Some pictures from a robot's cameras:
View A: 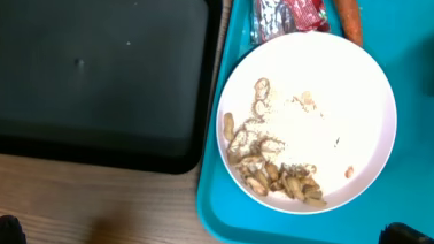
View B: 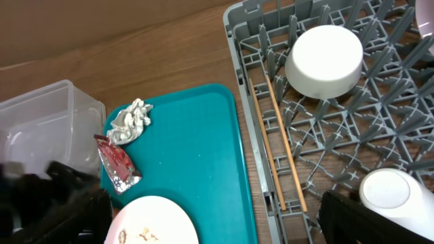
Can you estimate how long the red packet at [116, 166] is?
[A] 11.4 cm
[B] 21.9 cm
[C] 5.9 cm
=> A
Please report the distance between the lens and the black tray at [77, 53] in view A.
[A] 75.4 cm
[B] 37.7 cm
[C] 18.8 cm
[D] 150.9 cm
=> B
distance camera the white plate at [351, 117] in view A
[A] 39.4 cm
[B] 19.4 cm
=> A
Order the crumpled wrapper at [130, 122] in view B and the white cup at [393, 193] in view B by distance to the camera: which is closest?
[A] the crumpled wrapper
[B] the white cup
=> B
